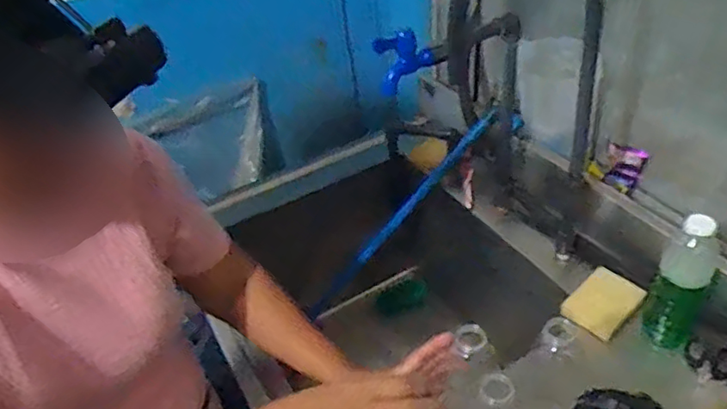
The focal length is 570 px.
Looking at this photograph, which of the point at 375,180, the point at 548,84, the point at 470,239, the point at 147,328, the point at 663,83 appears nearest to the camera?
the point at 147,328

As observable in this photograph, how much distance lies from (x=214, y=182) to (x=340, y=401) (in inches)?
38.15

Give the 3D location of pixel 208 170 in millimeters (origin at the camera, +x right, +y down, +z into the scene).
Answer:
(-354, -77, 1312)

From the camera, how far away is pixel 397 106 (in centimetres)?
123.6

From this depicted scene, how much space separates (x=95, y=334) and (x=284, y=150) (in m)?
0.741

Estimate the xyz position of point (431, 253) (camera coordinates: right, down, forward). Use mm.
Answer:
(168, 121, 1398)

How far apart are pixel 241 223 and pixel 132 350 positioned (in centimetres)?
44.7

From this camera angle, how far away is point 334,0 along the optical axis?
43.80 inches

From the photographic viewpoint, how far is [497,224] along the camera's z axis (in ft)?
3.354

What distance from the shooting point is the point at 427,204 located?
1.351m

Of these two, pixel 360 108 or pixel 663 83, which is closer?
pixel 663 83

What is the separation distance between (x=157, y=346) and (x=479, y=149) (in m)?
0.657

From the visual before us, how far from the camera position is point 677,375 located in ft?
2.569

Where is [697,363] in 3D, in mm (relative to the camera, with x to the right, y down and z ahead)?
(440, 210, 741)

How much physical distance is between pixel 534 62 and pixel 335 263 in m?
0.588

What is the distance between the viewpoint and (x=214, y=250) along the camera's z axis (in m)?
0.737

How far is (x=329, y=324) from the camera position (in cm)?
129.5

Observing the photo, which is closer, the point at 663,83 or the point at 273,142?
the point at 663,83

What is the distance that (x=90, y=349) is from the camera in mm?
586

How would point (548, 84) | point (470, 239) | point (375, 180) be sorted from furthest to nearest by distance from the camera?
point (470, 239) > point (375, 180) > point (548, 84)

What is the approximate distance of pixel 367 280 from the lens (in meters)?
1.361

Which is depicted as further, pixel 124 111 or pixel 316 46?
pixel 316 46

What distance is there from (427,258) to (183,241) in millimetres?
802
